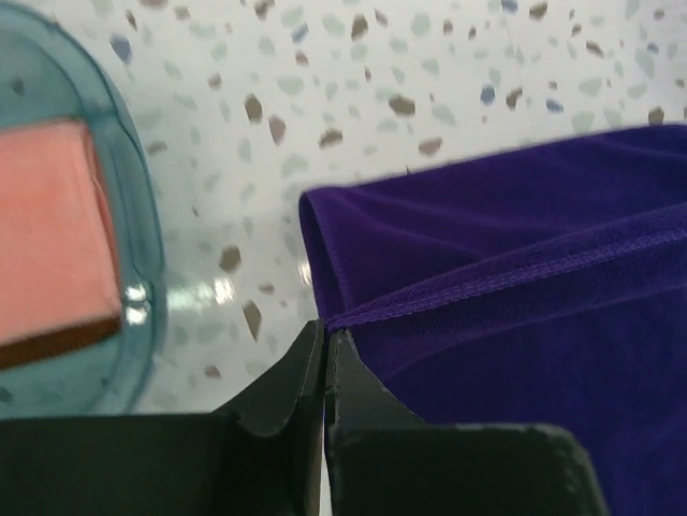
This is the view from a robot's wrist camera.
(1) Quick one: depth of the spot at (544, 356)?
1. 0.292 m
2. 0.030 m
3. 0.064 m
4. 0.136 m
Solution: 1
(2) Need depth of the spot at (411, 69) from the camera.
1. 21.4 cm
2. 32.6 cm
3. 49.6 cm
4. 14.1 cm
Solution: 2
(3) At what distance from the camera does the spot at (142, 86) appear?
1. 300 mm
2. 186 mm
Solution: 1
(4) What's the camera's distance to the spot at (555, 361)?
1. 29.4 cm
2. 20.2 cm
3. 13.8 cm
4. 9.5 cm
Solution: 1
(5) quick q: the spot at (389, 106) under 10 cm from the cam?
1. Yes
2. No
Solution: 2
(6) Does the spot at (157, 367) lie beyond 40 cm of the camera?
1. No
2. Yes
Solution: 1
